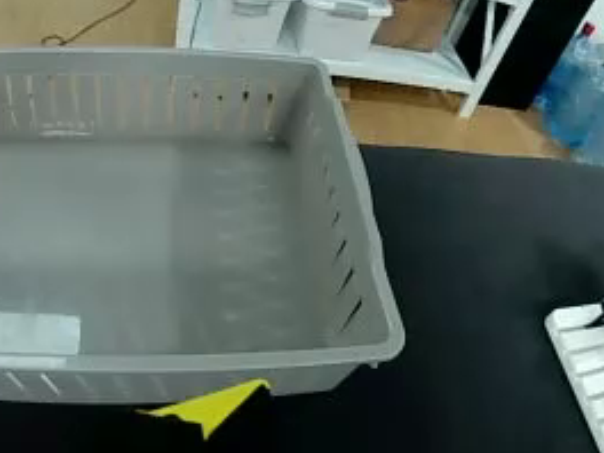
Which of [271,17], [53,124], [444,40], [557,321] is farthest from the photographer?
[444,40]

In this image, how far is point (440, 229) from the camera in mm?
378

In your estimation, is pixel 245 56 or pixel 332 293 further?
pixel 245 56

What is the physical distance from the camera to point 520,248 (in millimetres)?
380

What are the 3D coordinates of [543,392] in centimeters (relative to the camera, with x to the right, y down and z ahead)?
(16.2, 11.9, 29.1)

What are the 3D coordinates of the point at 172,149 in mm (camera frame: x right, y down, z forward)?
(-108, -60, 384)

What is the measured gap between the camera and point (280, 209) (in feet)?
1.202

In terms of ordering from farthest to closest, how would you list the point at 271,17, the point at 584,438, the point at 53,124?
the point at 271,17
the point at 53,124
the point at 584,438

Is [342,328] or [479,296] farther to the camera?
[479,296]

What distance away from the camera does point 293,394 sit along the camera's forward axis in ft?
0.892

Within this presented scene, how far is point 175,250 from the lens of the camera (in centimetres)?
32.8

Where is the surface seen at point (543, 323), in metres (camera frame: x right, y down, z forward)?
(0.182, 0.078, 0.332)

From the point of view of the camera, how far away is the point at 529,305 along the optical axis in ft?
1.120

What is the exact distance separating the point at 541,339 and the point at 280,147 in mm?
261

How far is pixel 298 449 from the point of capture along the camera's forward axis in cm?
25.0

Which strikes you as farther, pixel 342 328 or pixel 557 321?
pixel 557 321

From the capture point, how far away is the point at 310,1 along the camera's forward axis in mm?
1422

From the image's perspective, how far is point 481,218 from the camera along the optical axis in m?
0.396

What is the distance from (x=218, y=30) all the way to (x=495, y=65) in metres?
1.032

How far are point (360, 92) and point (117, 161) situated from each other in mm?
1555

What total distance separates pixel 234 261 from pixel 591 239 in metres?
0.333

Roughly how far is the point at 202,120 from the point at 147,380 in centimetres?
22.1

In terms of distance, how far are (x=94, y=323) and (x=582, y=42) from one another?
216.5cm
